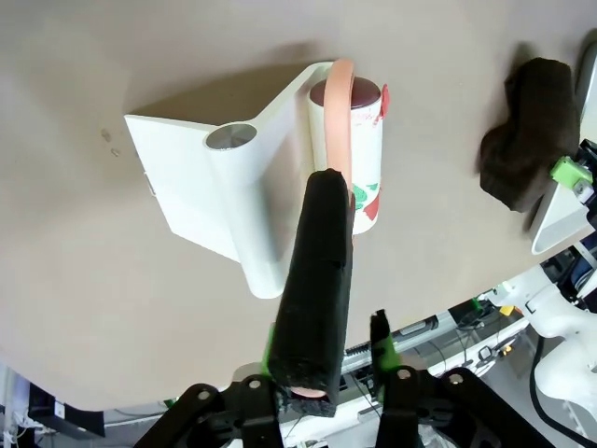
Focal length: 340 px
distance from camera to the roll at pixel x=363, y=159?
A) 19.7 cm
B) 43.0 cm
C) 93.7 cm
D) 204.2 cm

A

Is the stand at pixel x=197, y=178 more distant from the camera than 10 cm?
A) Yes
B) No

A

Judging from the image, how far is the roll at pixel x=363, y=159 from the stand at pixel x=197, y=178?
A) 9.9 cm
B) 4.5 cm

A

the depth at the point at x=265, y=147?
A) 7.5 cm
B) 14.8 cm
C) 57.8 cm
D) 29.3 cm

B

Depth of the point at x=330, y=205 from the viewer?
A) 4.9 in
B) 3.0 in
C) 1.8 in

A

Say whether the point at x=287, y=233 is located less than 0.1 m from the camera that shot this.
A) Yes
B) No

B

